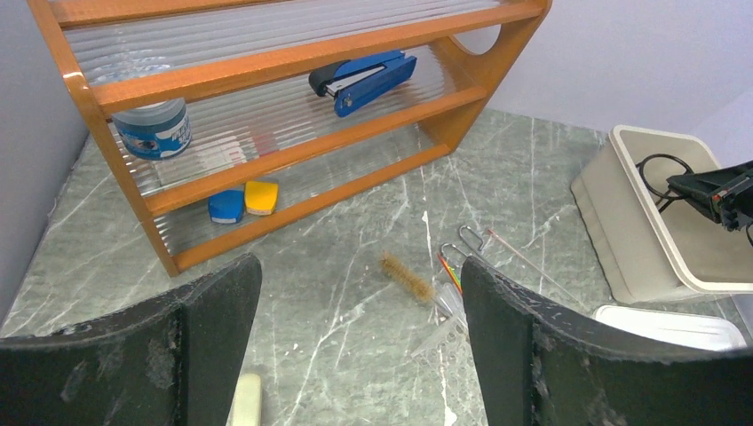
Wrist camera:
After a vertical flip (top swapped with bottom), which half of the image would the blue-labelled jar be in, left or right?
left
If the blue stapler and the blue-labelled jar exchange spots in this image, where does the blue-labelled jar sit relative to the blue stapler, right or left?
right
